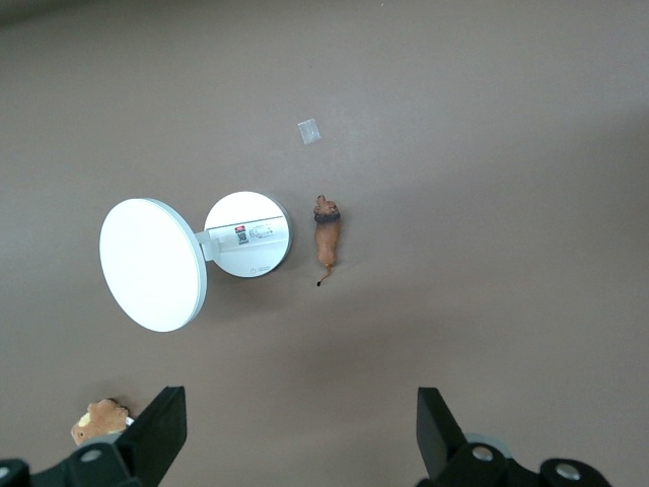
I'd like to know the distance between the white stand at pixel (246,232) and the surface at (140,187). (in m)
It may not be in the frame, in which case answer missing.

0.177

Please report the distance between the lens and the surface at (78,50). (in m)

0.550

